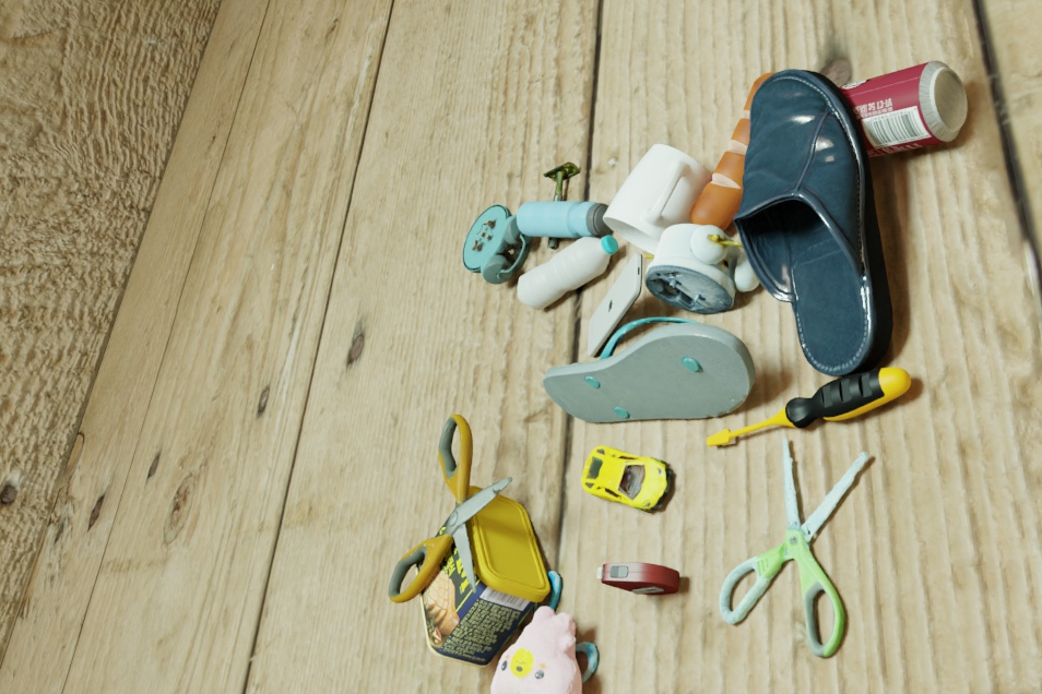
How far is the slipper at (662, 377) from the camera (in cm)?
89.5
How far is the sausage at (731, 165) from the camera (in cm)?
93.9
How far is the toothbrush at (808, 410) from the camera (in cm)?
78.1
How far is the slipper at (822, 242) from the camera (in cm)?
78.6
